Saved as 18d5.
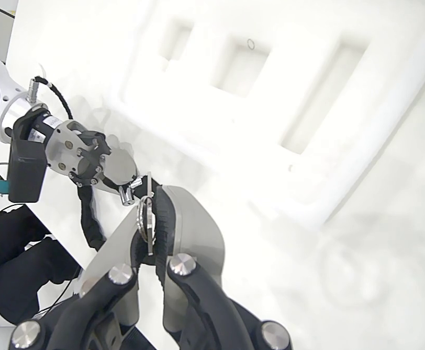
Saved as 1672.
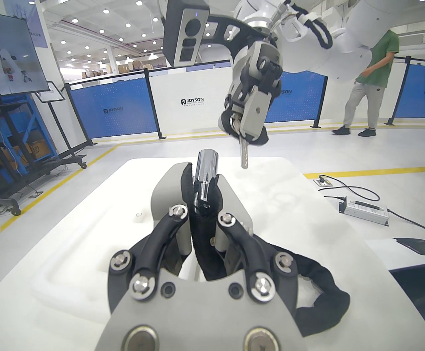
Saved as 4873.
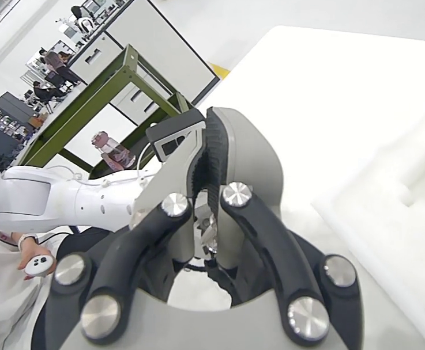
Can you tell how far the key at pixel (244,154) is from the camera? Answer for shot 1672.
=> Seen from the camera, the key at pixel (244,154) lies at a depth of 16.8 centimeters.
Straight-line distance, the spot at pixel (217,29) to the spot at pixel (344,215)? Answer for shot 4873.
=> Going straight from the spot at pixel (217,29) to the spot at pixel (344,215) covers 331.8 centimeters.
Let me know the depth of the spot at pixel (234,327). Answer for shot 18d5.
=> Seen from the camera, the spot at pixel (234,327) lies at a depth of 6.6 centimeters.
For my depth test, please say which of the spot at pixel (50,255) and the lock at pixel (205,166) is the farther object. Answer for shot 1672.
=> In terms of distance to the camera, between the spot at pixel (50,255) and the lock at pixel (205,166) the larger belongs to the spot at pixel (50,255).
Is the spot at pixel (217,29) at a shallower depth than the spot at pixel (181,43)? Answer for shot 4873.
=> nope
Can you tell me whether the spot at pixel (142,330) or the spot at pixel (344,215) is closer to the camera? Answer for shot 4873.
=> Of the spot at pixel (142,330) and the spot at pixel (344,215), the one in front from the camera's view is the spot at pixel (142,330).
